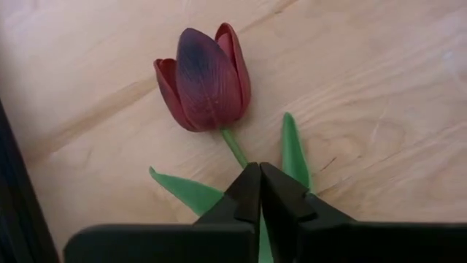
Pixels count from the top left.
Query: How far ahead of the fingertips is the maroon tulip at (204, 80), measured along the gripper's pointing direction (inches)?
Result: 0.3 inches.
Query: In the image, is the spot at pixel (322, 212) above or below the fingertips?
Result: Below.
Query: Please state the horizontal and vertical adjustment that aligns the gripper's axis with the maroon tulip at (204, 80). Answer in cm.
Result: Left: 2.4 centimetres and up: 4.2 centimetres.
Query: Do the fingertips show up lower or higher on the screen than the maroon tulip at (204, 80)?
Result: Lower.
